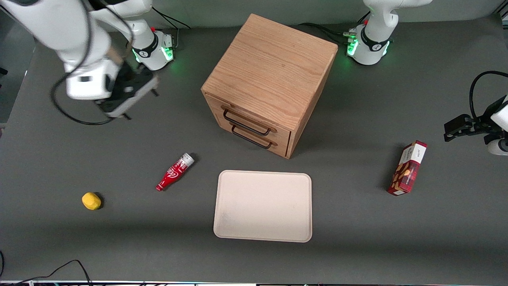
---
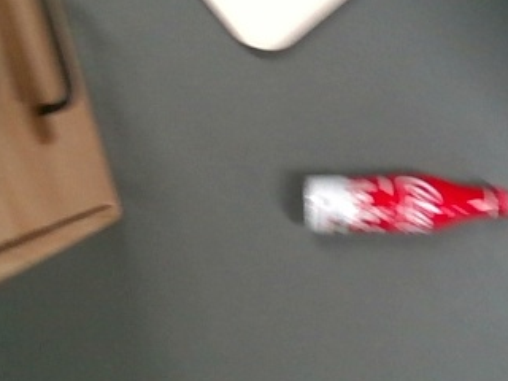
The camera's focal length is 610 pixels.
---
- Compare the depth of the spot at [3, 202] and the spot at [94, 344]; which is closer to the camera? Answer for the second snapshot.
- The spot at [3, 202].
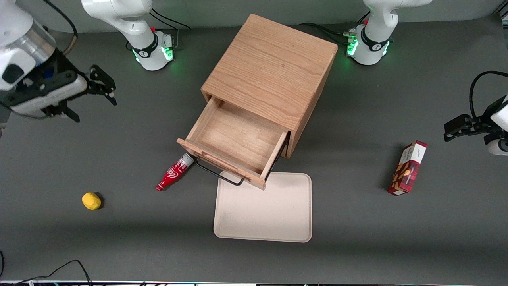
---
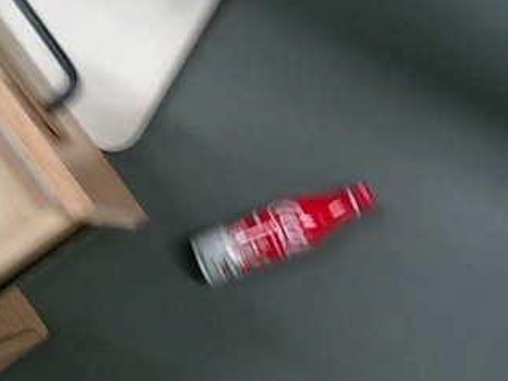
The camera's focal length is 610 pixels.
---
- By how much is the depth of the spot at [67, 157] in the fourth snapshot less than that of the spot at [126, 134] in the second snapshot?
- 24.5 cm.
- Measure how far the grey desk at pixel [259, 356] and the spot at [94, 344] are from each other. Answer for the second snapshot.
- 17.0 cm.
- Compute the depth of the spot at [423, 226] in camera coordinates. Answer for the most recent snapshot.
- 65.7 cm.
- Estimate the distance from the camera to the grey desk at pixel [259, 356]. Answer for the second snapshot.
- 62.4 cm.
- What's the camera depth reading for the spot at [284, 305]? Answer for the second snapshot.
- 61.7 cm.
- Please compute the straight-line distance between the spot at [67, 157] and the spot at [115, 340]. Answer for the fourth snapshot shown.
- 35.5 cm.
